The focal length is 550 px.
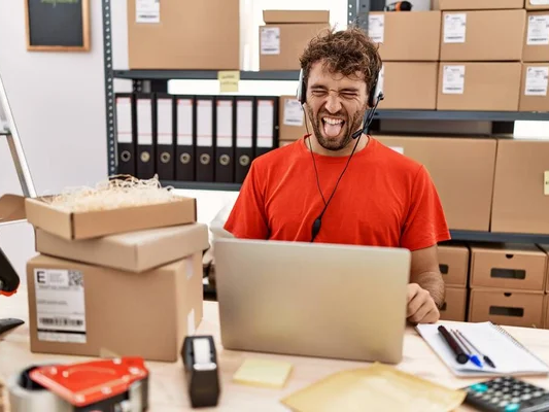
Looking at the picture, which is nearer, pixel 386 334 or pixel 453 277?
pixel 386 334

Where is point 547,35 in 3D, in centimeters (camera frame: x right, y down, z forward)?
(98, -61, 197)

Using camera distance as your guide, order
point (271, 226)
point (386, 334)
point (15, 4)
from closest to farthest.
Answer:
point (386, 334) < point (271, 226) < point (15, 4)

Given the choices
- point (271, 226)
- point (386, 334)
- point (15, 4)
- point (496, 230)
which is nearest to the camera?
point (386, 334)

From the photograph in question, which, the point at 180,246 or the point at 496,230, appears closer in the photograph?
the point at 180,246

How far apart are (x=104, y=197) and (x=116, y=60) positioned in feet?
6.38

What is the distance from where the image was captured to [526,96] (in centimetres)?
201

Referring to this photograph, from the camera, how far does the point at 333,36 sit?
1531 mm

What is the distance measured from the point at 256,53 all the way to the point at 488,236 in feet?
4.11

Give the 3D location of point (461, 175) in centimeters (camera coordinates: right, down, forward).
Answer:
(71, -11, 207)

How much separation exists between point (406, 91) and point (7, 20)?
2.03 metres

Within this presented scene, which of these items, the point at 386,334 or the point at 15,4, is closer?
the point at 386,334

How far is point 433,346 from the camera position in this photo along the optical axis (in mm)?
1057

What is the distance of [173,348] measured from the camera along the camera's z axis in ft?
3.17

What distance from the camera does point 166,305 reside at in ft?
3.13

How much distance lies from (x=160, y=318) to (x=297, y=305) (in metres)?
0.24

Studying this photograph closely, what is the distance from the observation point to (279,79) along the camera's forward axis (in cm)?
211

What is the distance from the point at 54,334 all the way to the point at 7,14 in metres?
2.31

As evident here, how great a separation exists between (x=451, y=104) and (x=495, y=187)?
353 mm

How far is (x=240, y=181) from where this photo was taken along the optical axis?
2.14 m

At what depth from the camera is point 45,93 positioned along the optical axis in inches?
110

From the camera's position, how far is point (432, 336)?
110cm

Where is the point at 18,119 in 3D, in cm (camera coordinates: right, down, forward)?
(-135, -45, 283)
